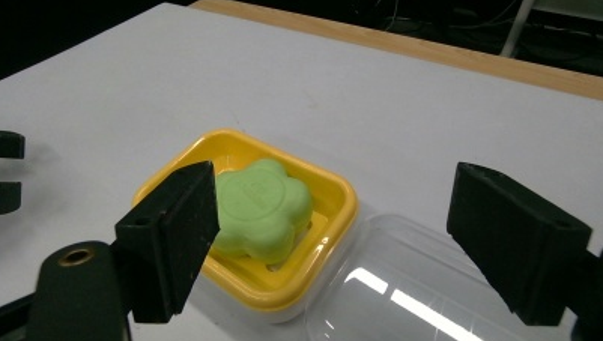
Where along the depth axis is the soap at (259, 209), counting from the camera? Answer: 7.2in or so.
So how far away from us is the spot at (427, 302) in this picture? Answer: The depth is 7.3in.
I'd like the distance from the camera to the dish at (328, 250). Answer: That's 7.0in.
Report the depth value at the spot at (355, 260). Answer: Roughly 8.1in.
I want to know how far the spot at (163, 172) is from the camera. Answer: About 8.8in from the camera.
